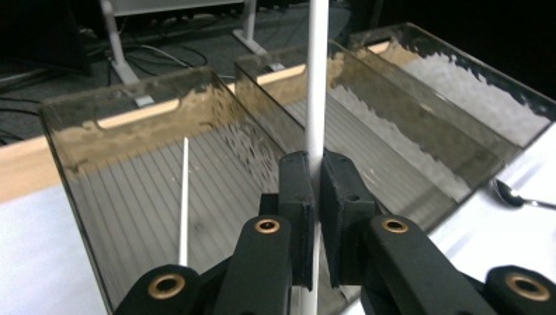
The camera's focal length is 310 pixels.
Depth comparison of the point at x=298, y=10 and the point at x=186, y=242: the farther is the point at x=298, y=10.
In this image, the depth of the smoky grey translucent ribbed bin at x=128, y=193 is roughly 11.4in.
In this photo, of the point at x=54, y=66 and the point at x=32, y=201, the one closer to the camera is the point at x=32, y=201.
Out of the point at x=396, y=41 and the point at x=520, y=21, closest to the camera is the point at x=396, y=41.
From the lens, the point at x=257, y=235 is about 2.6in away.
